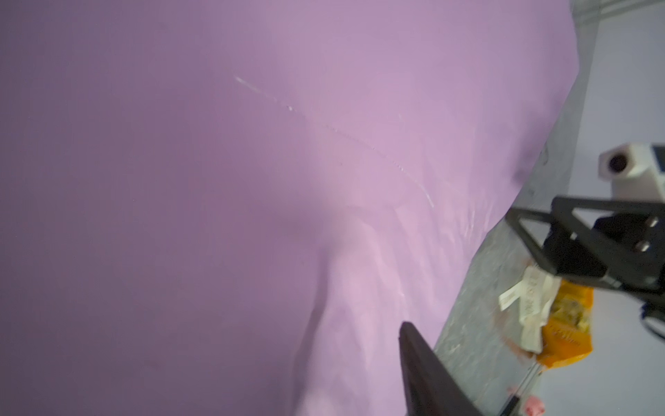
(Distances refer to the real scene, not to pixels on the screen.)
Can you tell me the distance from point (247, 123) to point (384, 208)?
0.081m

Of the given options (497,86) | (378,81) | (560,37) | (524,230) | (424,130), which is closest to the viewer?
(378,81)

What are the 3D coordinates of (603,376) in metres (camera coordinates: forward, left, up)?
(0.506, -0.580, -0.348)

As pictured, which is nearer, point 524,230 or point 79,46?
point 79,46

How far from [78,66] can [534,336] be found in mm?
595

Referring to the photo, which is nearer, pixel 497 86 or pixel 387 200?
pixel 387 200

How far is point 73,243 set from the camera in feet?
0.220

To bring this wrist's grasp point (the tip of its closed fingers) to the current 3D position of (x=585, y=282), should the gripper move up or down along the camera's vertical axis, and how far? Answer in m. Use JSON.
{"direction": "down", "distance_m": 0.021}

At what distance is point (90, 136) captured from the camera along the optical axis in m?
0.065

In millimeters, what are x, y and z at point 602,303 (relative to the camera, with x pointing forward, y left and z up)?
(497, -567, -196)

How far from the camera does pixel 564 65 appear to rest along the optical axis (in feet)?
1.123

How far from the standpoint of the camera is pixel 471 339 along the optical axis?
26.8 centimetres

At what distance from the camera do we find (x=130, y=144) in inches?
2.77

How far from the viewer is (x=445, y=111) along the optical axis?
15.6 centimetres

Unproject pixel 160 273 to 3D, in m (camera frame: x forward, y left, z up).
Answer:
(0.081, 0.061, -0.022)

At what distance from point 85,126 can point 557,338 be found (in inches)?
26.08

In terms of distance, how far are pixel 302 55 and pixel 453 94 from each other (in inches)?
4.56

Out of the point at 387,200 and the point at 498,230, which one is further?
the point at 498,230

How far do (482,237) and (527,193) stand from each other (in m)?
0.144

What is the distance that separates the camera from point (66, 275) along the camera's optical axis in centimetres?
6.8

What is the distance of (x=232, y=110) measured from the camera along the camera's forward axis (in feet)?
0.275

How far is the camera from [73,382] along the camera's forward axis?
0.072 metres

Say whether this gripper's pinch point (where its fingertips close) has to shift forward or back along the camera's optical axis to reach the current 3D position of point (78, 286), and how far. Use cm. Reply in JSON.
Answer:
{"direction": "back", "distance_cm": 2.5}

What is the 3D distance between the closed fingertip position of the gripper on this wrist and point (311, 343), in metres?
0.034

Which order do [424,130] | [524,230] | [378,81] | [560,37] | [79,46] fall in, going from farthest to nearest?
[560,37] > [524,230] > [424,130] > [378,81] > [79,46]

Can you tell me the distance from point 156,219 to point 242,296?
43 millimetres

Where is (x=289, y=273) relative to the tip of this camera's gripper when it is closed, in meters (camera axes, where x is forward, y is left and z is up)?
(0.015, 0.021, 0.021)
